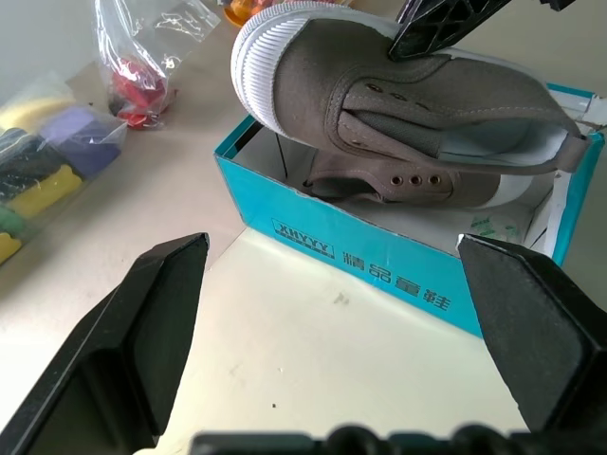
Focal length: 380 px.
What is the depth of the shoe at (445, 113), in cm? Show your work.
Actual size ≈ 17.0 cm
Opposite edges: (235, 47), (582, 156)
Apparent size = sqrt((582 - 235)^2 + (156 - 47)^2) = 364 px
Distance from the camera = focal length * actual size / apparent size = 380 * 17.0 / 364 = 17.7 cm
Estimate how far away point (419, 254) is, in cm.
21.9
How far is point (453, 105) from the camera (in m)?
0.164
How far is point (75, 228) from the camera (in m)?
0.364
